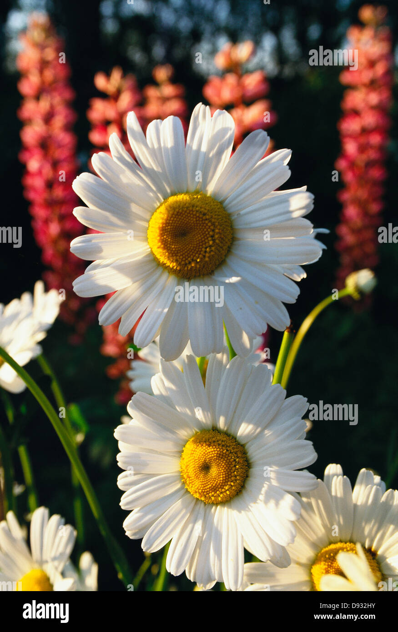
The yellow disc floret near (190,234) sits 19.4 centimetres from the camera.
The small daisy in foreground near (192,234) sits 19.4 centimetres from the camera.
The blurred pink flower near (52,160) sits 51.7 centimetres from the camera.
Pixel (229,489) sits 19.5 centimetres from the camera.
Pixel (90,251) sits 18.9 centimetres from the camera.
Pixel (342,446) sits 46.0 centimetres from the camera.
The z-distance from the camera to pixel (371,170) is 57.9 centimetres.
